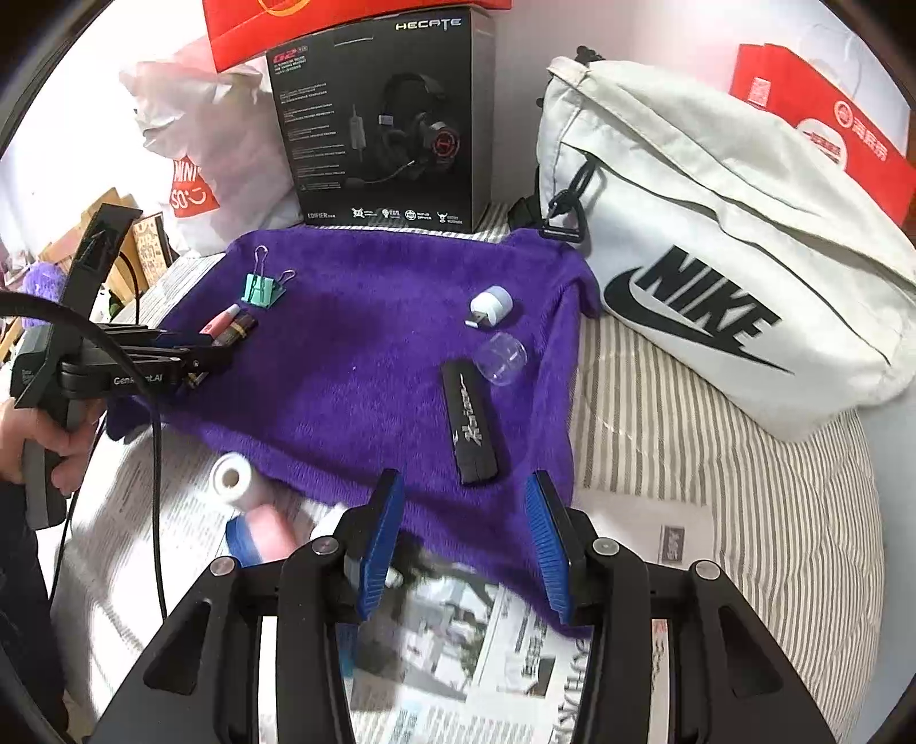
The 3D distance between the white Nike bag @ x=716, y=258 and the tape roll @ x=232, y=481 comes to 30.0 centimetres.
Edge to edge, the white USB light spans 2.4 centimetres.
Of the white USB light and the tape roll, the one farther from the camera is the white USB light.
